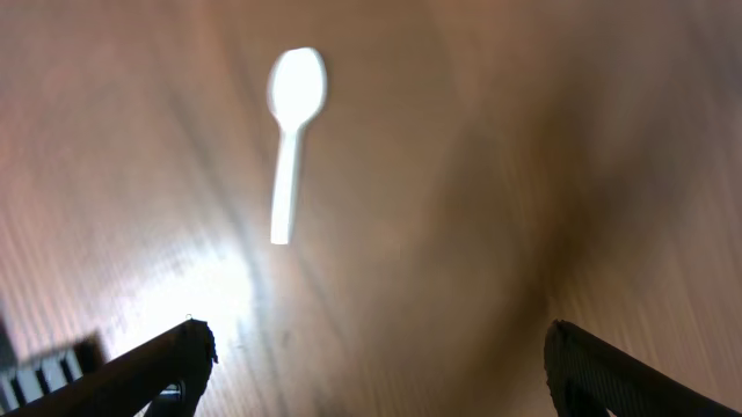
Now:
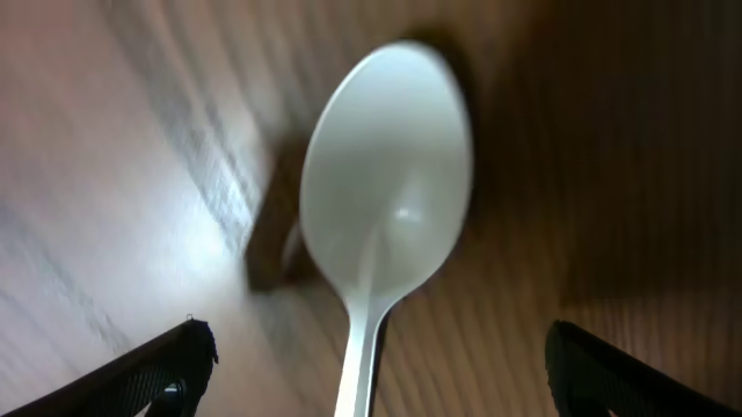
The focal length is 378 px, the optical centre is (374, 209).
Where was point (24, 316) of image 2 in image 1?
[167, 142]
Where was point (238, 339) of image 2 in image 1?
[241, 149]
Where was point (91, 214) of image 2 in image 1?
[201, 104]
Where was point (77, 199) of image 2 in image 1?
[198, 99]
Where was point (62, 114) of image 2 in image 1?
[201, 75]
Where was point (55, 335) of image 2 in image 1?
[175, 150]
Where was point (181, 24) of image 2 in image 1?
[238, 53]
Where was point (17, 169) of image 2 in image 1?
[183, 90]
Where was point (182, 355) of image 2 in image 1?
on the gripper
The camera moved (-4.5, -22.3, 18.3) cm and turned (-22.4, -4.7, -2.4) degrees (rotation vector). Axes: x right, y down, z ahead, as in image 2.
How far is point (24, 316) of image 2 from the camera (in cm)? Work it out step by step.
In image 1: (167, 142)
Lens distortion: small
Corrected for the turn = (167, 142) rotated by (22.4, 4.7, 2.4) degrees = (182, -34)
Disparity in y = -34 - 316 = -350 px
Pixels from centre = -34 - 209 = -243 px
Depth = (focal length × move down - pixels from centre × move ahead) / disparity = (378 × (-22.3) - (-243) × 18.3) / (-350) = (-8429.4 - (-4446.9)) / (-350) = -3982.5 / (-350) = 11.4 cm
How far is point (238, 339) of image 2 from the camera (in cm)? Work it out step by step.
In image 1: (241, 149)
Lens distortion: small
Corrected for the turn = (241, 149) rotated by (22.4, 4.7, 2.4) degrees = (264, -24)
Disparity in y = -24 - 339 = -363 px
Pixels from centre = -24 - 209 = -233 px
Depth = (focal length × move down - pixels from centre × move ahead) / disparity = (378 × (-22.3) - (-233) × 18.3) / (-363) = (-8429.4 - (-4263.9)) / (-363) = -4165.5 / (-363) = 11.5 cm
